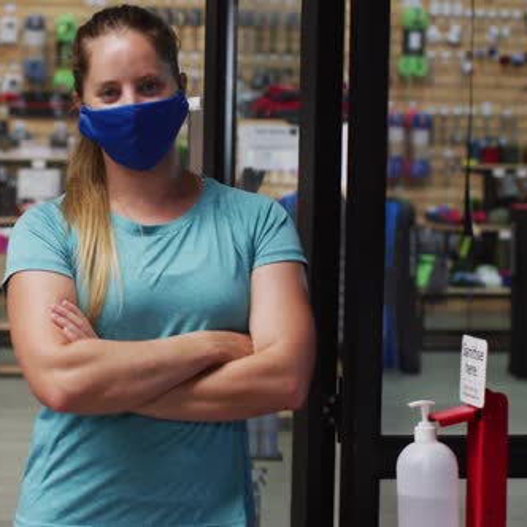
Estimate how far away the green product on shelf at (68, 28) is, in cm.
1174.2
